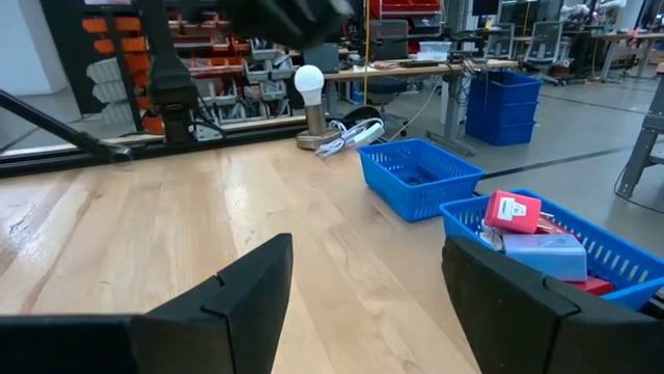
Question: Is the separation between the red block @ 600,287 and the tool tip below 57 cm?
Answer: yes

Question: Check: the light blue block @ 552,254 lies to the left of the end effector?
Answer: no

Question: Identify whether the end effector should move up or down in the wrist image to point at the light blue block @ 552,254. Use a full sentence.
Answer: To be aimed dead at the light blue block @ 552,254, I should move in my camera view down.

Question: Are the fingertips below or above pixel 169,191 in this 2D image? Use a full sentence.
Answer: The fingertips appear below pixel 169,191 in the 2D image.

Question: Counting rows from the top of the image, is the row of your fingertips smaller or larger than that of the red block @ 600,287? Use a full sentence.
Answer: The row number is smaller for the fingertips.

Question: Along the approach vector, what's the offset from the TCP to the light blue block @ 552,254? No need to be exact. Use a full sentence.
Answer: The along-axis distance from the fingertips to the light blue block @ 552,254 works out to 13 cm.

